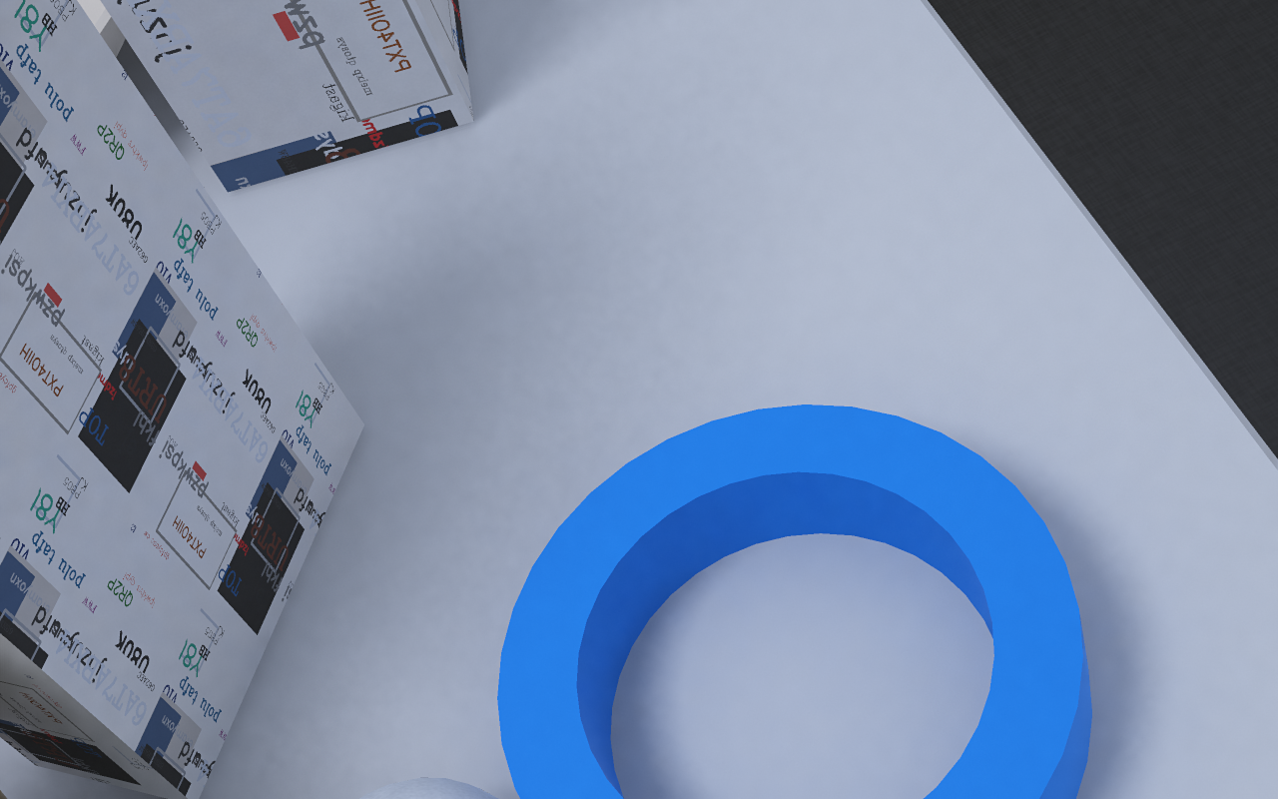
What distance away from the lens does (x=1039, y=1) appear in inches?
55.36

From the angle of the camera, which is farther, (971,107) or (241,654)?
(971,107)

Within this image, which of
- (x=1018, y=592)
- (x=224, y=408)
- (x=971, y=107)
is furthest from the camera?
(x=971, y=107)

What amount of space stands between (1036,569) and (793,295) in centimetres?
10.0

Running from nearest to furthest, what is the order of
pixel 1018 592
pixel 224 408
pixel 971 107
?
pixel 1018 592, pixel 224 408, pixel 971 107

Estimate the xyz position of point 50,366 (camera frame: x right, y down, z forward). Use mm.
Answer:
(-100, -6, 342)

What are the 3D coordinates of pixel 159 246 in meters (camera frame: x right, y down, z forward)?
(-0.087, -0.028, 0.366)

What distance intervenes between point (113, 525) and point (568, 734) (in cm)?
9.0

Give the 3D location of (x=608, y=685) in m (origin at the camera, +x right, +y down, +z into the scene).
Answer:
(-0.006, 0.055, 0.389)

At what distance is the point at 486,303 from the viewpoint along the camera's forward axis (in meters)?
0.455

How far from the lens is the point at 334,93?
0.471 meters

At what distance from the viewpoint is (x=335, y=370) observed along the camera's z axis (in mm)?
455

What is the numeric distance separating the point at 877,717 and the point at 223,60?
0.693 ft

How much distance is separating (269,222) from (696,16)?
4.50 inches

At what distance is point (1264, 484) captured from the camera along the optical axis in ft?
1.254

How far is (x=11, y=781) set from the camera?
1.368 ft

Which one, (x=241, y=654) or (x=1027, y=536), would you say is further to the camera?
(x=241, y=654)

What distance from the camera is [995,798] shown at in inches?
13.27

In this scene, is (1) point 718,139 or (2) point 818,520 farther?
(1) point 718,139

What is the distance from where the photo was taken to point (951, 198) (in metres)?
0.438

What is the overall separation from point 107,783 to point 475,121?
7.01 inches

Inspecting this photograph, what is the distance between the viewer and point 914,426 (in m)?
0.380

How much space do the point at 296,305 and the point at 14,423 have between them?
5.43 inches
